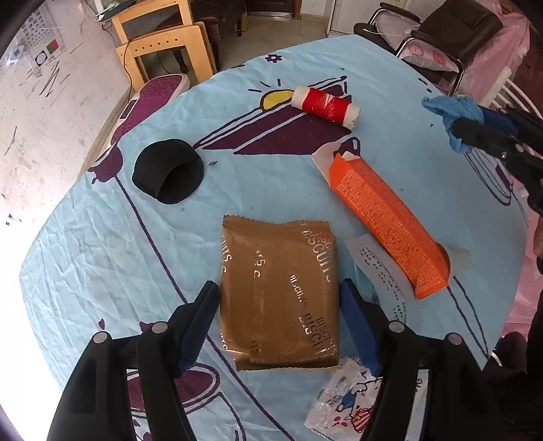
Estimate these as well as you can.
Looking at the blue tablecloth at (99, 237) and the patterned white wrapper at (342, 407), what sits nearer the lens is the patterned white wrapper.
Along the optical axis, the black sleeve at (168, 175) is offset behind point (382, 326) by 7.0 cm.
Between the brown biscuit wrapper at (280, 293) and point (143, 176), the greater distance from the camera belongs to point (143, 176).
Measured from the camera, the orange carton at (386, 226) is 11.5 cm away.
